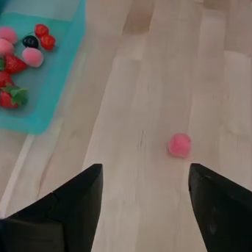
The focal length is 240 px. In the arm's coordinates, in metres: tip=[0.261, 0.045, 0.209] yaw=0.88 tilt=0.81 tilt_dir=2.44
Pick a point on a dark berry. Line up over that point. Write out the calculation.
Dark berry: at (30, 42)
Going straight down, the gripper lands at: (133, 225)
Error right in the image ≈ -0.171 m
Error up in the image ≈ 0.290 m
Image right, in the arm's axes = (cos(yaw), sin(yaw)) = (cos(0.88), sin(0.88)) = (0.637, 0.771)
Image up, in the arm's axes = (-sin(yaw), cos(yaw)) = (-0.771, 0.637)
Move = error right * image right + error up * image up = -0.171 * (0.637, 0.771) + 0.290 * (-0.771, 0.637) = (-0.333, 0.053) m
Target = tip + move = (0.261, 0.045) + (-0.333, 0.053) = (-0.072, 0.098) m
Distance to move = sqrt((-0.333)^2 + 0.053^2) = 0.337 m
Lined up before moving (within 0.02 m)? 0.337 >= 0.02, so no
